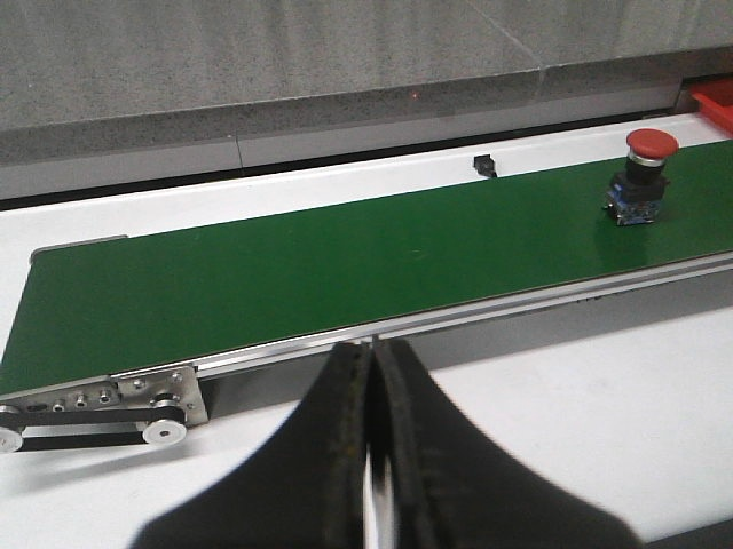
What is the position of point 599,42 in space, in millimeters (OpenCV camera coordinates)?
(296, -263, 722)

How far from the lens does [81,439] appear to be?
0.37 m

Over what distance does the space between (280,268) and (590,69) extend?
474 mm

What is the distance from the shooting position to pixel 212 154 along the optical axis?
0.66 meters

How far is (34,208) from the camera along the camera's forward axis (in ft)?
2.09

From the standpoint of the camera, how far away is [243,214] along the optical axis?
0.62 m

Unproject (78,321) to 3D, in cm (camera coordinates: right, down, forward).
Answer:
(-21.1, 5.3, 41.2)

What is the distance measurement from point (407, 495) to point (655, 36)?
0.82 metres

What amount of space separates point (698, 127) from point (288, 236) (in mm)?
580

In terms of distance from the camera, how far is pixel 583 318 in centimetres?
49.0

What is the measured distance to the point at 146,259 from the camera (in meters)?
0.46

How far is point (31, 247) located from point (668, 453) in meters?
0.61

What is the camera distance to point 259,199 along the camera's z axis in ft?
2.11

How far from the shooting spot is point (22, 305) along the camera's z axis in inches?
16.81

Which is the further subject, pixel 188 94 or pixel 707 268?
pixel 188 94

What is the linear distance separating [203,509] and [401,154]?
0.67m

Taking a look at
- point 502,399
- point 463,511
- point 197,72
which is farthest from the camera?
point 197,72

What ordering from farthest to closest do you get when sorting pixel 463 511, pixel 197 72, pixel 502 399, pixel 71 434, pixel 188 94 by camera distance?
pixel 197 72, pixel 188 94, pixel 502 399, pixel 71 434, pixel 463 511

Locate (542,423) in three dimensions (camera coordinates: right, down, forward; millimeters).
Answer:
(128, 128, 413)

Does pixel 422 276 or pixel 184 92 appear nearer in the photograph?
pixel 422 276

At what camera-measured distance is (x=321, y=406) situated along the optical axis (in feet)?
0.29

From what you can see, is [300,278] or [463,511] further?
[300,278]

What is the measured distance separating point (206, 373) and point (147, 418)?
46mm
